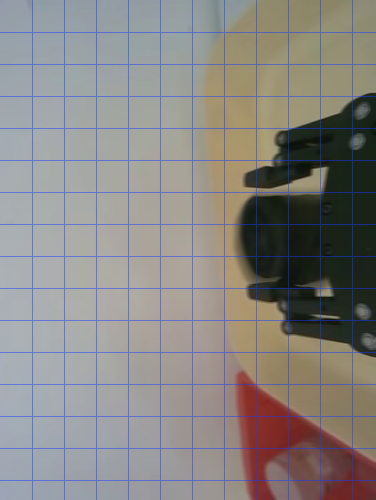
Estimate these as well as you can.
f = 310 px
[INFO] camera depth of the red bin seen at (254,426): 0.373m.
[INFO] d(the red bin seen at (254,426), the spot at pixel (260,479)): 0.067m.
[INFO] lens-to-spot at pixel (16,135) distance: 0.315m.
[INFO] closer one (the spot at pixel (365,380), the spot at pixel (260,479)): The spot at pixel (365,380).
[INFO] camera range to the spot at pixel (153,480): 0.423m.
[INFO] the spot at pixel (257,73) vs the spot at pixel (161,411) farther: The spot at pixel (161,411).
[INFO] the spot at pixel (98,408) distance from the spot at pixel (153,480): 0.149m.
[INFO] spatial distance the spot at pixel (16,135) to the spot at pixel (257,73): 0.268m.
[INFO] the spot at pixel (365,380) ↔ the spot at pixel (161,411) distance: 0.264m.
